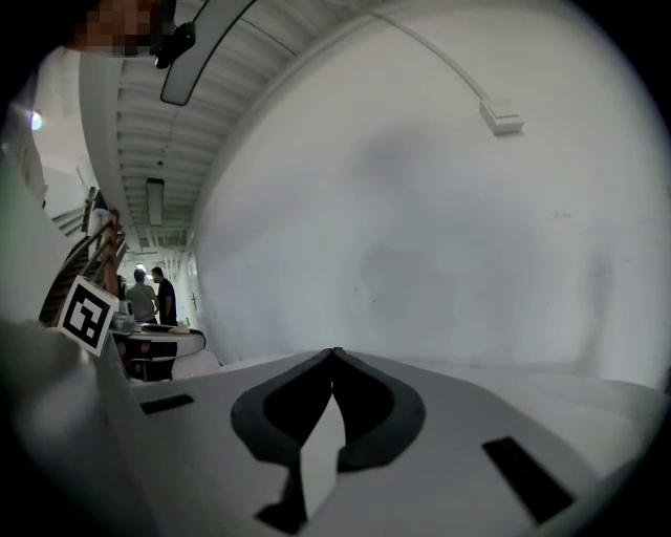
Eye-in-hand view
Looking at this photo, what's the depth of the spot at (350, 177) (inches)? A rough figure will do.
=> 17in.
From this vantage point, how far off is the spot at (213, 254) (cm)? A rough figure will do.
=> 128cm.
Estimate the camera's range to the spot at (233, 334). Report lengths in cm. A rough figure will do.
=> 117cm.
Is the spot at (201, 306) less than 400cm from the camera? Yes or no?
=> Yes.
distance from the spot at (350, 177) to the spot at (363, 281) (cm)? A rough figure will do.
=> 31cm.
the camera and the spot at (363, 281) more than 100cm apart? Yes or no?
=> No.
